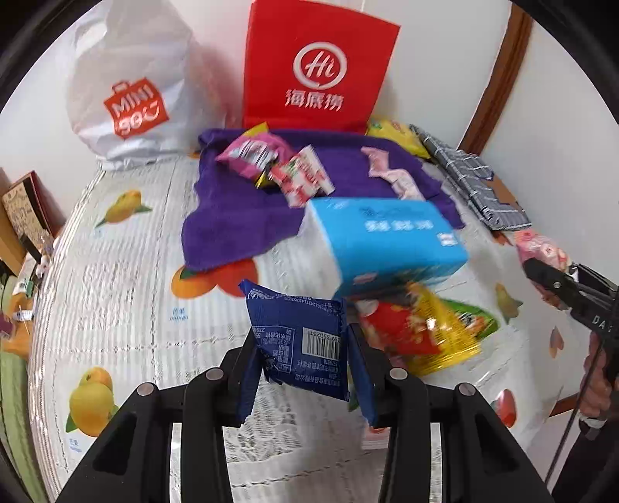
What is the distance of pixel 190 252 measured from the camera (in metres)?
0.202

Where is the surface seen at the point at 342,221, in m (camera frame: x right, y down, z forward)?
(0.030, -0.039, 0.190)

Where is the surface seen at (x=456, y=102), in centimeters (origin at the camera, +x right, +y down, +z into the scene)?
(43.3, -47.9, 45.3)

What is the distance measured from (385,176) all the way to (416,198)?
5.9 centimetres

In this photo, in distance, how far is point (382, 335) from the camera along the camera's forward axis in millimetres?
164

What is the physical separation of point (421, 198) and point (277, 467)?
37.2 centimetres

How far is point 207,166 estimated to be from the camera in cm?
25.2

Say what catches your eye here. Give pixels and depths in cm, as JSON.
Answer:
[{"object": "blue packet", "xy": [298, 341], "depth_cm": 9.8}]

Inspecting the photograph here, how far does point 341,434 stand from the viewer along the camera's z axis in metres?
0.142

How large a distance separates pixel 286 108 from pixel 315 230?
0.269m

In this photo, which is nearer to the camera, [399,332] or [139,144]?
[399,332]

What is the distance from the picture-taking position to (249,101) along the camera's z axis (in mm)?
303

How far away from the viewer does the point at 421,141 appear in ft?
1.495

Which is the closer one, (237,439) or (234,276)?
(237,439)

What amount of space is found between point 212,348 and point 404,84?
642 mm

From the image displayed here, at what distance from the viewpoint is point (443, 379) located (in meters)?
0.177

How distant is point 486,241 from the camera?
1.065 ft

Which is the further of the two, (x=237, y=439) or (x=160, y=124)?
(x=160, y=124)
